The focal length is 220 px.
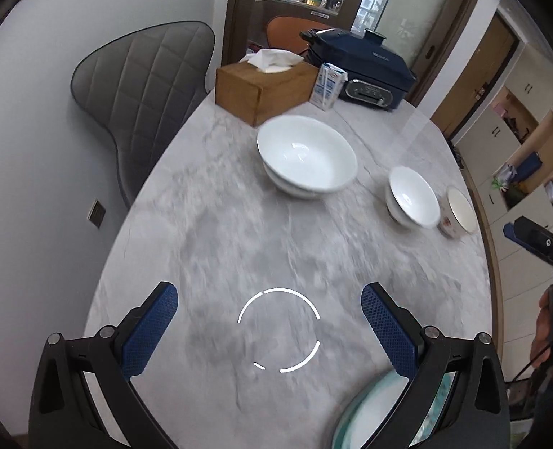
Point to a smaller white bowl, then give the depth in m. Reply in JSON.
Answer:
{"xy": [413, 197], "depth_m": 0.372}

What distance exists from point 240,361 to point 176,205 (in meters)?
0.26

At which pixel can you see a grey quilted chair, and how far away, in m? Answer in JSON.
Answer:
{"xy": [139, 95], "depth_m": 0.528}

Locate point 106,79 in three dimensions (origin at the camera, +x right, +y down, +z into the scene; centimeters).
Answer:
(-47.8, -41.0, 38.4)

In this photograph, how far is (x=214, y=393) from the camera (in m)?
0.22

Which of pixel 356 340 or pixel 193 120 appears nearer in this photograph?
pixel 356 340

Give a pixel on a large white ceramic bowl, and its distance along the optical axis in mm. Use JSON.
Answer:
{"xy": [307, 158], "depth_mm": 425}

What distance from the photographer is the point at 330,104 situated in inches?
20.94

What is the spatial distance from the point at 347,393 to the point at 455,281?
36.0 cm

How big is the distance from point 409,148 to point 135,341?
0.74 metres

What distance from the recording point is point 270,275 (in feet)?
1.03

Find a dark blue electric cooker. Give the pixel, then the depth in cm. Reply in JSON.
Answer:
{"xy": [359, 77], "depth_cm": 51.5}

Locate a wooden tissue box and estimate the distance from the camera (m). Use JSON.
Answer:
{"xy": [267, 88], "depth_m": 0.379}

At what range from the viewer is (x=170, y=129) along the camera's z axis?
28.81 inches

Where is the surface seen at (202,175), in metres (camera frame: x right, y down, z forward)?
(-0.131, -0.087, 0.371)

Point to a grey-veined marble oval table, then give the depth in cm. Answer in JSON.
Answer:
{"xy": [240, 221], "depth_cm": 34.6}

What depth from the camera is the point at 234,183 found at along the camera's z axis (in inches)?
14.80

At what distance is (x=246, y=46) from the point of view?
1.22 metres

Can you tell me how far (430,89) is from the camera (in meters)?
1.40

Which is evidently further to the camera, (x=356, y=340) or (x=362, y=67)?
(x=362, y=67)

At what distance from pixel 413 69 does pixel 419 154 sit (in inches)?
64.93

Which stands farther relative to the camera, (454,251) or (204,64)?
(204,64)

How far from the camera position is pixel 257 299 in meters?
0.30
